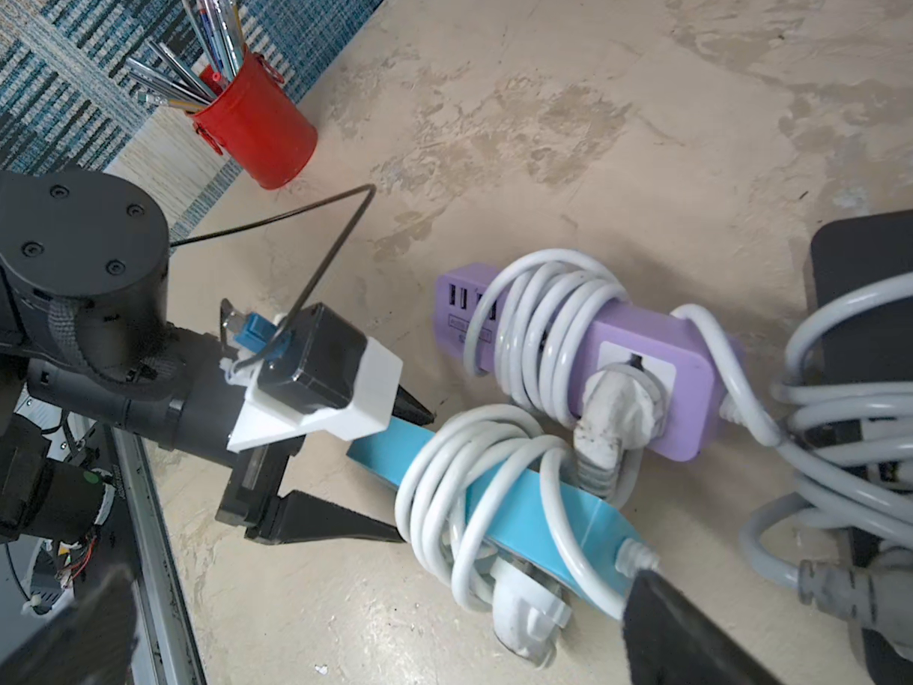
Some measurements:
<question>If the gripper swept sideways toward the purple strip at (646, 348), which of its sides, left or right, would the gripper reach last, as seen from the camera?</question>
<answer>Right.</answer>
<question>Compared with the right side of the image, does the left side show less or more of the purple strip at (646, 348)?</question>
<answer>Less.</answer>
